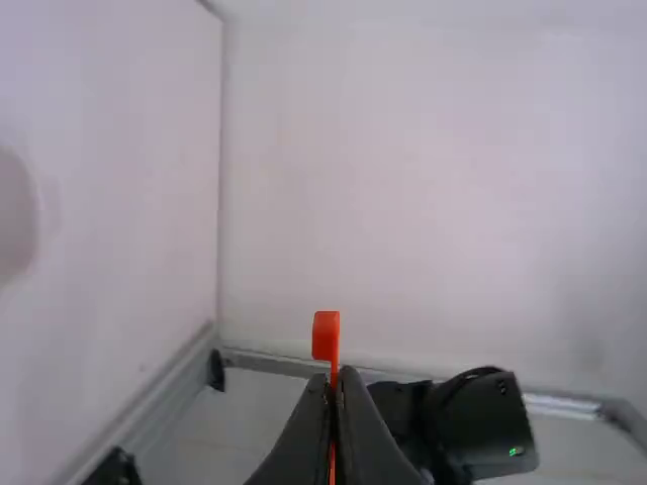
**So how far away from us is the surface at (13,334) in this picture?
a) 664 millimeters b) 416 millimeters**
b) 416 millimeters

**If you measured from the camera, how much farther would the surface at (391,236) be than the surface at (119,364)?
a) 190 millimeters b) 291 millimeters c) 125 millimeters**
b) 291 millimeters

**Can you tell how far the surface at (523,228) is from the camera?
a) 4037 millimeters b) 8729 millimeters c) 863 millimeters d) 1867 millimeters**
c) 863 millimeters

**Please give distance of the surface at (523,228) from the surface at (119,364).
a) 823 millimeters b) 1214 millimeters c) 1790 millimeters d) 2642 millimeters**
a) 823 millimeters

